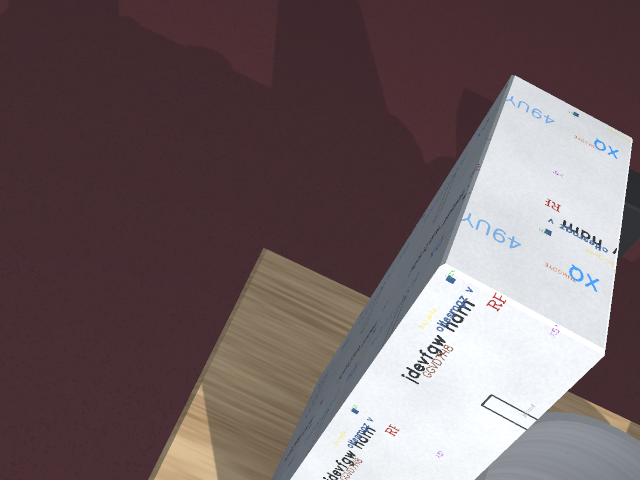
which one is more distant the box at column 478, row 304 or pixel column 373, row 132
Pixel column 373, row 132.
Which object has the greater depth, pixel column 523, row 63 or pixel column 504, row 347?
That's pixel column 523, row 63.
Need depth of pixel column 472, row 422 from the camera. In millimeters, please.
I'd estimate 200 millimeters.
Is pixel column 62, row 33 or pixel column 615, row 159 the nearer one?
Pixel column 615, row 159.
Report the depth value at pixel column 510, row 372. In millimeters, please.
185 millimeters.
distance from the box at column 478, row 304 to pixel column 62, row 33, in millimeters?
That's roughly 1908 millimeters.
